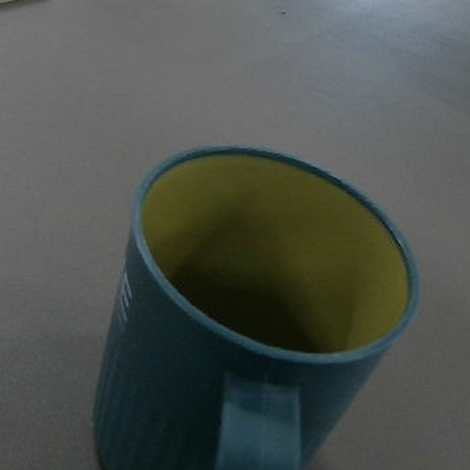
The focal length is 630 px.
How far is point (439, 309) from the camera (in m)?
0.311
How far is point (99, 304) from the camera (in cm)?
26.4
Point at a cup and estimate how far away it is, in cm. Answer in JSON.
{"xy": [268, 291], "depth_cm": 22.8}
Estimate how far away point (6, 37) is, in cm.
42.9
